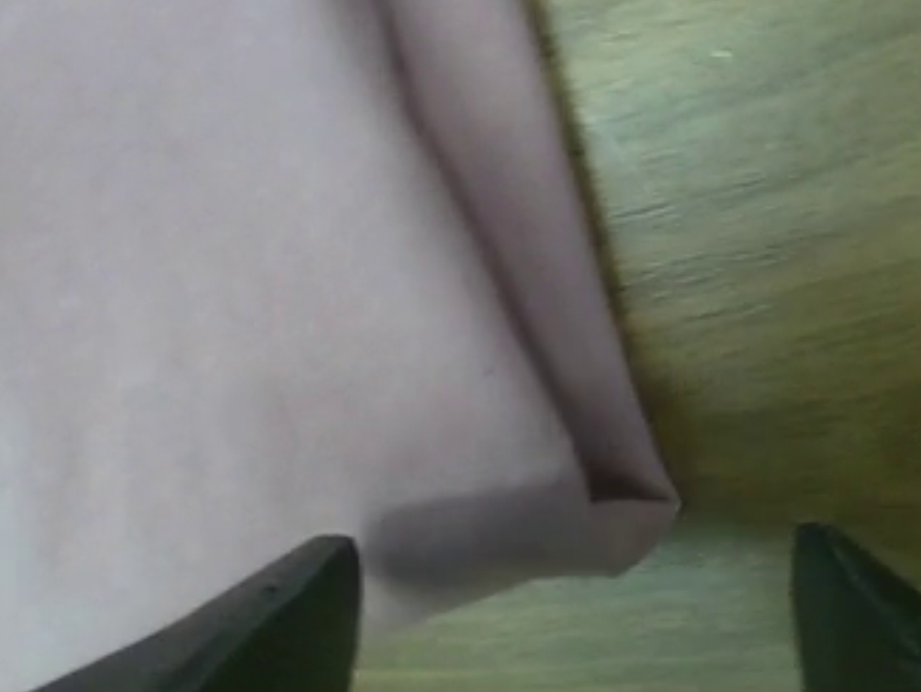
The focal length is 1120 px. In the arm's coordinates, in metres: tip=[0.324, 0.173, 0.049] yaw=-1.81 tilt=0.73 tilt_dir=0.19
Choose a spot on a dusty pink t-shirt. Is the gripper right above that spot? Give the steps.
Dusty pink t-shirt: at (145, 235)
Spot straight below the gripper: (619, 519)
Offset right in the image ~ -0.082 m
Offset up in the image ~ 0.041 m
Image right, in the arm's axes = (cos(yaw), sin(yaw)) = (cos(-1.81), sin(-1.81)) = (-0.237, -0.972)
Image up, in the arm's axes = (-sin(yaw), cos(yaw)) = (0.972, -0.237)
Move = offset right * image right + offset up * image up = -0.082 * (-0.237, -0.972) + 0.041 * (0.972, -0.237) = (0.059, 0.070) m
Target = tip + move = (0.324, 0.173) + (0.059, 0.070) = (0.383, 0.243) m
Length of the move = sqrt(0.059**2 + 0.070**2) = 0.092 m
Lined up (within 0.02 m)? 0.092 >= 0.02, so no
